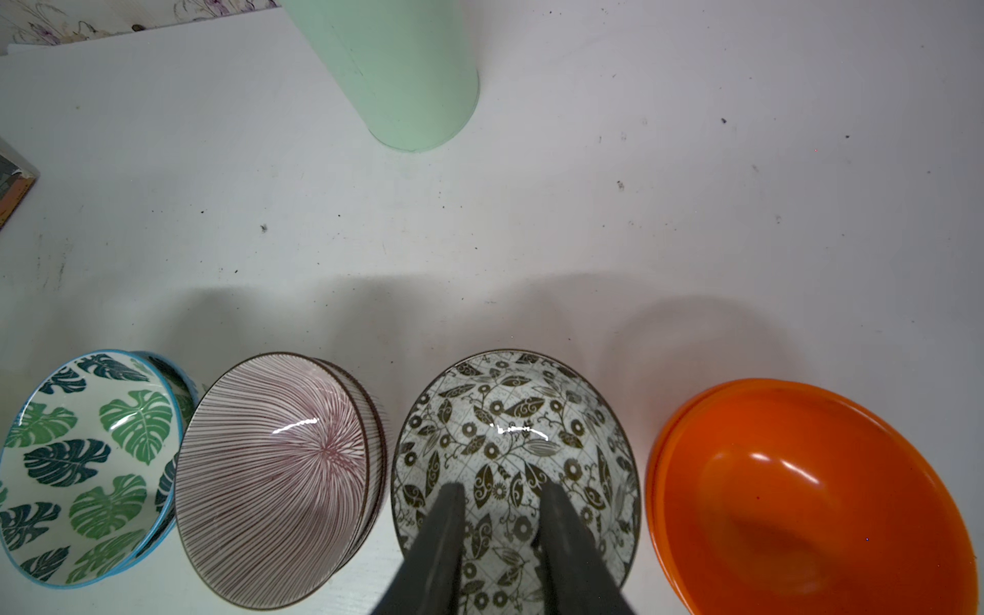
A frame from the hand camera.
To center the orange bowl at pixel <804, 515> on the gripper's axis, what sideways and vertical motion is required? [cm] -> Right by 15.9 cm and down by 8.2 cm.
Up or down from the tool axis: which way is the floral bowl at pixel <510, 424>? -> Down.
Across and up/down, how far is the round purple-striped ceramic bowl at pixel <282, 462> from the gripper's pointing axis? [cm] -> Left by 13.3 cm and down by 8.9 cm.
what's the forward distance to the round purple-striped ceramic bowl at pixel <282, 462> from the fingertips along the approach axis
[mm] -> 88 mm.
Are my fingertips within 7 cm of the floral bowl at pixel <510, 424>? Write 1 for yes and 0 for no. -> 0
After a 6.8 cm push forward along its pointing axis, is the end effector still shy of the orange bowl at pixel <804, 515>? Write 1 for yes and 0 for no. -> 0
